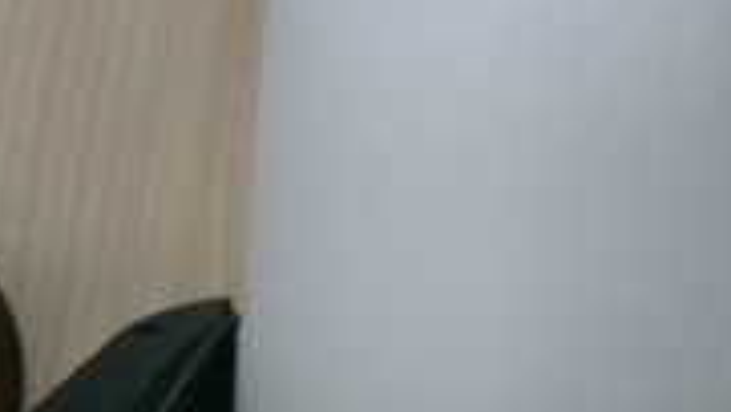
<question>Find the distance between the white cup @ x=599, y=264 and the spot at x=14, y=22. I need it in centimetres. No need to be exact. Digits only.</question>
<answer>26</answer>
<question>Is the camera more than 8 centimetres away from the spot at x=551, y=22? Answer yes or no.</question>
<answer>No.</answer>
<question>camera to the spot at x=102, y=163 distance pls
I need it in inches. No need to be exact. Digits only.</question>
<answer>10</answer>
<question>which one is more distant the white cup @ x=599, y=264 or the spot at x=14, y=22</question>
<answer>spot at x=14, y=22</answer>
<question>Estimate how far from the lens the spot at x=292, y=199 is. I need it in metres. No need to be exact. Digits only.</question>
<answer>0.08</answer>
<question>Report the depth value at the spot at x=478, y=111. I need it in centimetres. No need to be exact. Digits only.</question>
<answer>6</answer>
